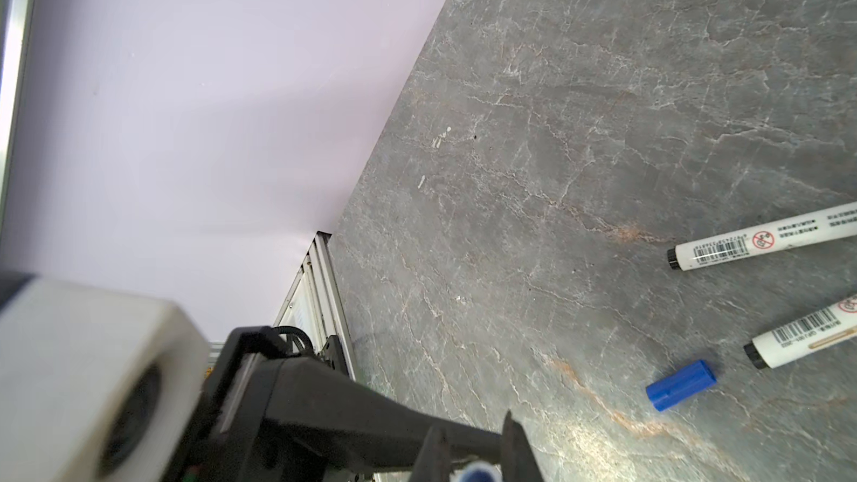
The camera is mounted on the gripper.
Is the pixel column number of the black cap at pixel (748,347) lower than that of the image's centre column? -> no
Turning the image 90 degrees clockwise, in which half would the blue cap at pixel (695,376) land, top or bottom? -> bottom
